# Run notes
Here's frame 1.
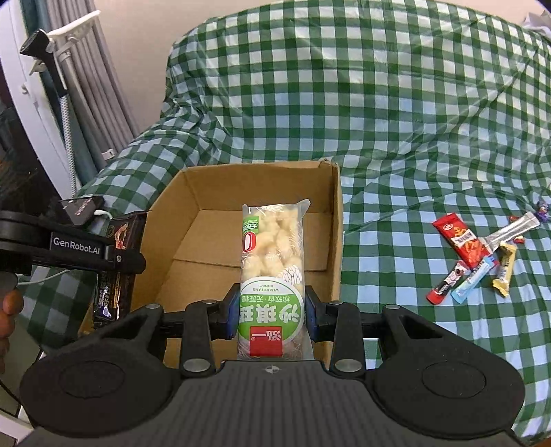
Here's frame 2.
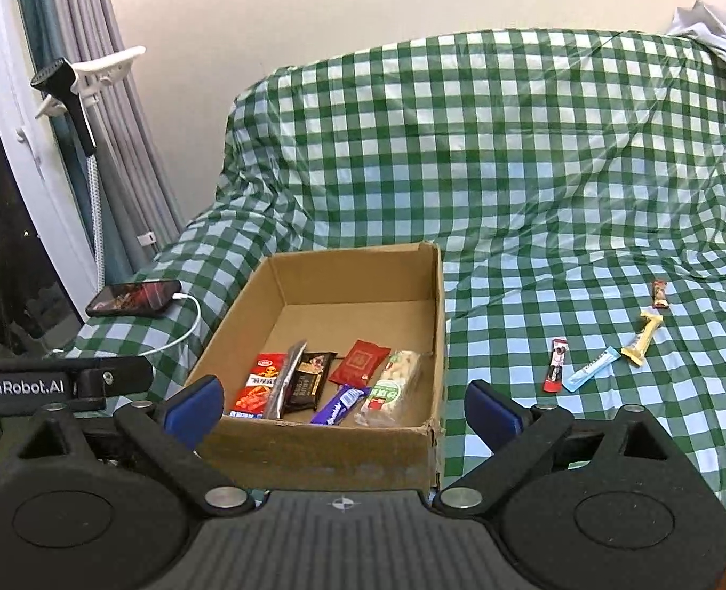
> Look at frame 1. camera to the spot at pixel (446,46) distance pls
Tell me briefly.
Depth: 383 mm.
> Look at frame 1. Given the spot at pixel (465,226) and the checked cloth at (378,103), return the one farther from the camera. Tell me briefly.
Farther: the checked cloth at (378,103)
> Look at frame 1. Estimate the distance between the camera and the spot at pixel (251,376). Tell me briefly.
Maybe 54 mm.
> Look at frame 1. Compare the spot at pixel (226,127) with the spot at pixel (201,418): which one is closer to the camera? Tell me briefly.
The spot at pixel (201,418), I think.
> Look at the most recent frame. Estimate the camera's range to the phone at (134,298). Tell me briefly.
About 523 mm from the camera.
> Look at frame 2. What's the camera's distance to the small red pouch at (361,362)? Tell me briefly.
Depth: 533 mm.
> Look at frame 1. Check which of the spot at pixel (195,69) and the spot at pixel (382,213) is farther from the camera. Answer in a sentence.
It's the spot at pixel (195,69).
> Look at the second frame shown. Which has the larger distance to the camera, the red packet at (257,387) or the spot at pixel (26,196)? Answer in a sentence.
I'd go with the spot at pixel (26,196).
